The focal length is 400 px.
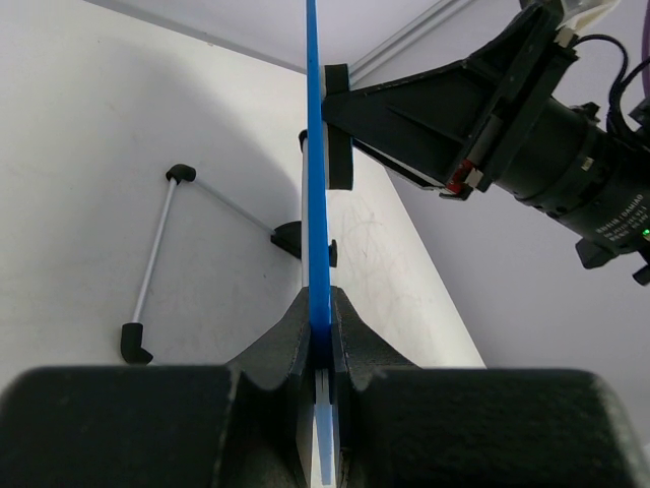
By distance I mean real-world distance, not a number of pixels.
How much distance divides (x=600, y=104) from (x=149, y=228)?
2.469ft

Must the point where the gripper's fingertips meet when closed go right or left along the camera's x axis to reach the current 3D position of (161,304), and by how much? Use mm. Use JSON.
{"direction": "left", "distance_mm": 99}

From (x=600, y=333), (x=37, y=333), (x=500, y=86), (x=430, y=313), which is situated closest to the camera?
(x=37, y=333)

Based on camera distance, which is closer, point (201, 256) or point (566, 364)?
point (201, 256)

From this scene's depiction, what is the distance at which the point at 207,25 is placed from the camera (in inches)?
17.48

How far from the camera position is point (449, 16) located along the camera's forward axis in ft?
2.370

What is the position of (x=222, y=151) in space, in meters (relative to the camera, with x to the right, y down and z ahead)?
(-0.095, -0.089, 0.361)

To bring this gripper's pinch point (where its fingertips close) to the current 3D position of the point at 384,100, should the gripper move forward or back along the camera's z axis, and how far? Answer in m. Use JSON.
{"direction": "forward", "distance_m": 0.071}

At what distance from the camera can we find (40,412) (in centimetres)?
3.1

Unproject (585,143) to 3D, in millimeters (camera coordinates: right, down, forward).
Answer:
(145, -60, 221)

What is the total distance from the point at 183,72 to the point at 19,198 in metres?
0.213

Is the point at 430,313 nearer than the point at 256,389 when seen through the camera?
No

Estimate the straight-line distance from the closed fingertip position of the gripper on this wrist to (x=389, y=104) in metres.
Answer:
0.126

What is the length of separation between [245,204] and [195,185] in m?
0.054

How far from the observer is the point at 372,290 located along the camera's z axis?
0.502 meters

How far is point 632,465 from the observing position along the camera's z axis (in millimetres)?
29

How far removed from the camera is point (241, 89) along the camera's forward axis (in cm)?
43.9

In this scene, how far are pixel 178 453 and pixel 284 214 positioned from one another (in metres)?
0.381

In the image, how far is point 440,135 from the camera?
21.6 cm

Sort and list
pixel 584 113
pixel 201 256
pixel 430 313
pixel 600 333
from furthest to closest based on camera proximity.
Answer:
pixel 600 333
pixel 430 313
pixel 201 256
pixel 584 113

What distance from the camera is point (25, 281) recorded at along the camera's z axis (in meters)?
0.187

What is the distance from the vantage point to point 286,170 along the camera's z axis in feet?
1.470

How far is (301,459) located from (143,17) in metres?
0.425

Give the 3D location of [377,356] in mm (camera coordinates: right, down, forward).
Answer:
(10, 22, 84)

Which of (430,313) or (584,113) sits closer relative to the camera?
(584,113)

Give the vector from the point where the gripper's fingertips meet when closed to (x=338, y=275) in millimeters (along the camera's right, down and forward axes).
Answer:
(14, 10, 299)

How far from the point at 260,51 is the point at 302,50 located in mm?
95
